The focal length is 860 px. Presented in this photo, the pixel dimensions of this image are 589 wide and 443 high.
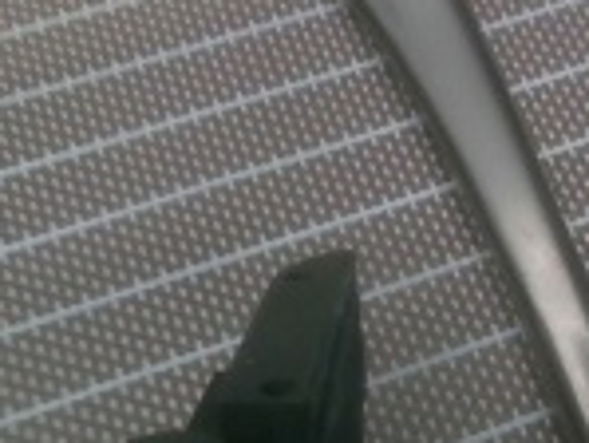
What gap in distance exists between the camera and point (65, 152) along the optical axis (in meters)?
0.140

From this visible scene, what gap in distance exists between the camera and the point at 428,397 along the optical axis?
0.394 feet

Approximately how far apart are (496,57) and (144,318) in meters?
0.069

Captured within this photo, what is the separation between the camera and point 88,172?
138 mm

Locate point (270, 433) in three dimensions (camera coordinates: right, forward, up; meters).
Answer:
(-0.002, 0.072, -0.018)

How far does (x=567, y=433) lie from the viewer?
117 millimetres

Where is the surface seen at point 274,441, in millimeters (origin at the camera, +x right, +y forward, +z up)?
(-2, 72, -19)

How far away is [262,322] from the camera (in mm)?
86

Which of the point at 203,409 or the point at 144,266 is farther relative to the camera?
the point at 144,266

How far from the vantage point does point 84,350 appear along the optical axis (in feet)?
0.416

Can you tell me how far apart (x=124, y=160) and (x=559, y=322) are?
2.80 inches

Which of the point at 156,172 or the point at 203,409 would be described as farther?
the point at 156,172

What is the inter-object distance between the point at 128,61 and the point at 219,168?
25 millimetres

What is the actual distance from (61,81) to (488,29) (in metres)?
0.070

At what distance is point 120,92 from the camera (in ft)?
0.472

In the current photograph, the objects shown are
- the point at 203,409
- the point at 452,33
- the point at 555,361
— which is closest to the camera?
the point at 203,409

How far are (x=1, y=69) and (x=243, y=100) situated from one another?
0.129 feet

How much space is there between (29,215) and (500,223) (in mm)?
71

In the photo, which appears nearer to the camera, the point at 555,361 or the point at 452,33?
the point at 555,361

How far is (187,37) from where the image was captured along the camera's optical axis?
0.147m

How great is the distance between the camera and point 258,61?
14.5 cm

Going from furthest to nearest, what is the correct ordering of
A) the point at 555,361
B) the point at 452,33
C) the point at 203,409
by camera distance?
the point at 452,33, the point at 555,361, the point at 203,409

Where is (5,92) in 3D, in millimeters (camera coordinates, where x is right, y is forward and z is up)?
(-45, 145, 20)
